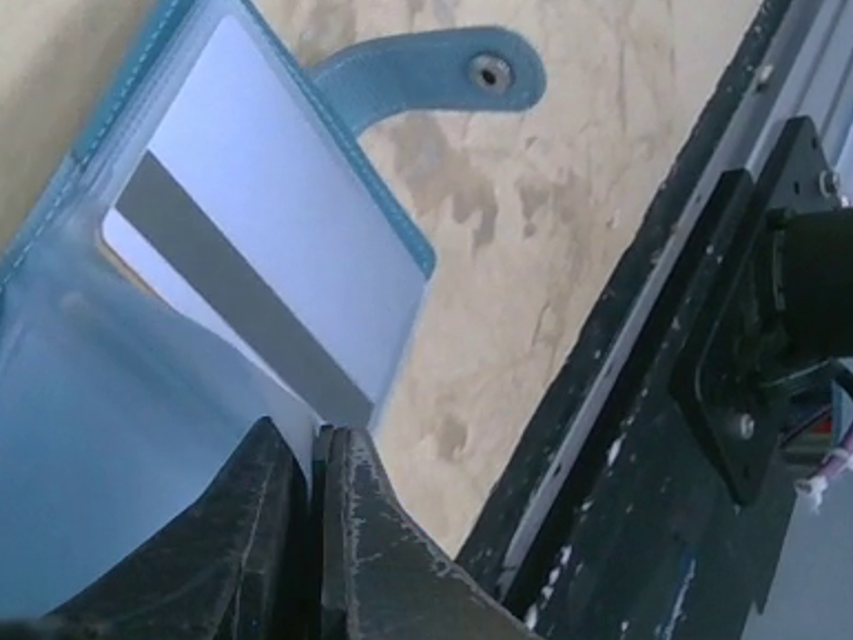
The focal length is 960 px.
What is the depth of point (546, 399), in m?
0.29
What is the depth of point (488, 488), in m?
0.27
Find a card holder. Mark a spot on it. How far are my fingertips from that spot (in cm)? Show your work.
Where the fingertips would meet: pixel (317, 442), depth ≈ 14.8 cm
Card holder: pixel (94, 399), depth ≈ 16.5 cm
Forward = object depth - fingertip depth = 16.5 - 14.8 = 1.7 cm
Right of the fingertips ≈ -3.9 cm
Down from the fingertips ≈ -0.4 cm
Straight-line distance = √(forward² + right² + down²) = √(1.7² + (-3.9)² + (-0.4)²) = 4.3 cm
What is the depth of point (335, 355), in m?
0.20
